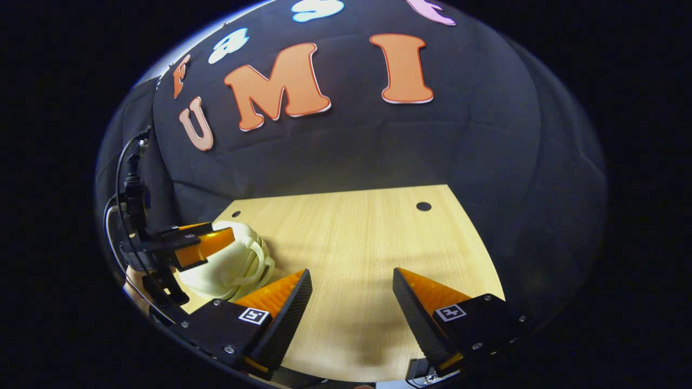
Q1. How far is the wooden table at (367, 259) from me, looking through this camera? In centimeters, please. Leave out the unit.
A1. 43.5

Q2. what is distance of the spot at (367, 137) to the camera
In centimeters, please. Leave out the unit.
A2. 54.6

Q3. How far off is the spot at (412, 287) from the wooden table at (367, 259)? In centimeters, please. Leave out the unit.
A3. 34.5

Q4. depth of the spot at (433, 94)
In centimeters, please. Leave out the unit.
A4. 39.6

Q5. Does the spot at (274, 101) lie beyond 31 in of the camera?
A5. nope

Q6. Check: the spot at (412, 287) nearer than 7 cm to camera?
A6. nope

